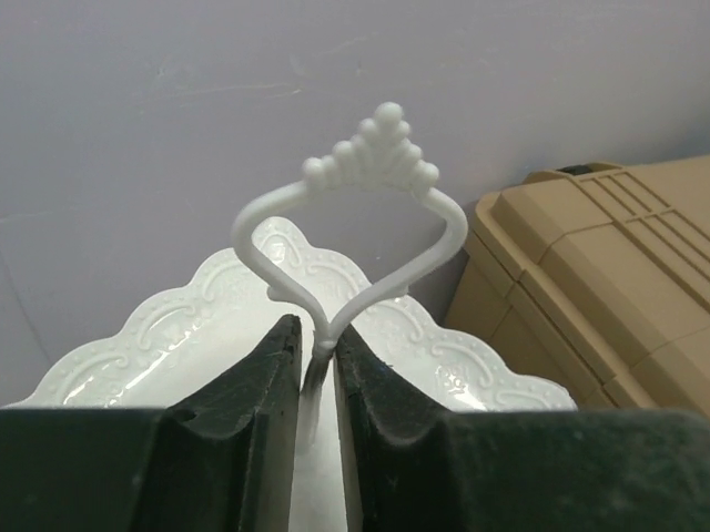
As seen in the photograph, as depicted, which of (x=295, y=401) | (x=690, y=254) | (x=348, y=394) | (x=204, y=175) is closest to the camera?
(x=348, y=394)

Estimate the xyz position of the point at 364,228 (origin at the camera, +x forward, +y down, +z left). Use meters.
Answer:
(0.369, -0.028, -0.007)

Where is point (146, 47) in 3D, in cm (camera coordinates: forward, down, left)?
(20.8, -9.8, 9.3)

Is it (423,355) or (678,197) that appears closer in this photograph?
(423,355)

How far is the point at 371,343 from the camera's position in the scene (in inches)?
7.05

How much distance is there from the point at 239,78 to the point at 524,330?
0.863 ft

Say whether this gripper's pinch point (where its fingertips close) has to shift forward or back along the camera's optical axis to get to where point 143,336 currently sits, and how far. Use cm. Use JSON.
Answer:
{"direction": "forward", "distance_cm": 1.9}

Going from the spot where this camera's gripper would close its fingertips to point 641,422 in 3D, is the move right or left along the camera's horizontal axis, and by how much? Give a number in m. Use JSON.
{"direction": "right", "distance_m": 0.033}

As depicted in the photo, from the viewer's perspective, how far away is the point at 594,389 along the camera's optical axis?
11.99 inches

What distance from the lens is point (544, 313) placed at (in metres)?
0.33

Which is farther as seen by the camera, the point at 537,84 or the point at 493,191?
the point at 493,191

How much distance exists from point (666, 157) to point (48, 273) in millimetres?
600

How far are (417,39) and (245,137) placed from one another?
11.5 centimetres

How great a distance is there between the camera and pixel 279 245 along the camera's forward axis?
0.20 meters

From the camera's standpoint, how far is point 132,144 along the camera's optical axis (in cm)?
23.4

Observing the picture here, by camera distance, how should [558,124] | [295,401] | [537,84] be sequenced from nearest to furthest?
[295,401] → [537,84] → [558,124]

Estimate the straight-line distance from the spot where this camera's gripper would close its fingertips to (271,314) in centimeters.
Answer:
4.4

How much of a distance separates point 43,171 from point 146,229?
6.4 centimetres

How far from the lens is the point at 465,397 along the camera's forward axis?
170 millimetres

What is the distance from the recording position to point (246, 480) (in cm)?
5.1

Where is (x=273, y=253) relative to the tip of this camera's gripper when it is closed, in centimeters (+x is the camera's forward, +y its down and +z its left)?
(5.0, -2.4, 2.2)

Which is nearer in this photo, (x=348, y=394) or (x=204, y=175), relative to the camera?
(x=348, y=394)

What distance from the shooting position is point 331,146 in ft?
0.99

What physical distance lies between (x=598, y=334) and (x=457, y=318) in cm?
15.8

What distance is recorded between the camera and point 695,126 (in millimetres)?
529

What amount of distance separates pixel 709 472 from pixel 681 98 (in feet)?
1.82

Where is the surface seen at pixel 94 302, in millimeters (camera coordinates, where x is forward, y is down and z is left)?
(287, 22, 162)
